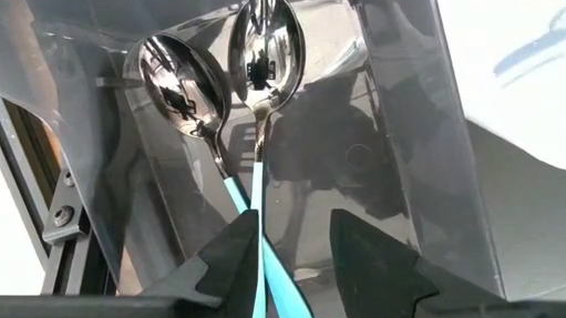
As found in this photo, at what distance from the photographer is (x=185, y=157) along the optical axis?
0.192 meters

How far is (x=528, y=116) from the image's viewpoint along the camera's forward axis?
0.574ft

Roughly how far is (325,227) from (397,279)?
0.430 ft

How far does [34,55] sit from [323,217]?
0.151 metres

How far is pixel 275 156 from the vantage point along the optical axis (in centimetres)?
19.1

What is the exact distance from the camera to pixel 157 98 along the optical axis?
17.1 cm

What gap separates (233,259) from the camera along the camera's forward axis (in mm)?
71

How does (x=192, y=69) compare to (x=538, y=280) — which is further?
(x=538, y=280)

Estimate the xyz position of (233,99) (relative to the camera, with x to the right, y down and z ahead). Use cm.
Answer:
(-2.6, -3.1, 18.3)

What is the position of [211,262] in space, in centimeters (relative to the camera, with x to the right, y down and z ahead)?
(-1.4, 2.0, 6.9)

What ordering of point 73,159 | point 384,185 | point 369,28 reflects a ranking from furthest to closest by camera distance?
point 384,185, point 369,28, point 73,159

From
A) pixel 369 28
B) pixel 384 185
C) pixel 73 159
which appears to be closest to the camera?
pixel 73 159

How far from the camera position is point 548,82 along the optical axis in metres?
0.170

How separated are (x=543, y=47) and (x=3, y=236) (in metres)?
0.309

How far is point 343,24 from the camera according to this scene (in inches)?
7.01

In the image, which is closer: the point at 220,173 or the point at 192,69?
the point at 192,69

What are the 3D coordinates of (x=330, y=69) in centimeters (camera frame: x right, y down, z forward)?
(2.3, -4.5, 18.2)

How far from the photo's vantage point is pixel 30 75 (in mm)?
125

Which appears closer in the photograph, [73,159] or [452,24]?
[73,159]

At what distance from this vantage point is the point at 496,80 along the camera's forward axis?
17.2 centimetres

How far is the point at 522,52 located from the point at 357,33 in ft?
0.244
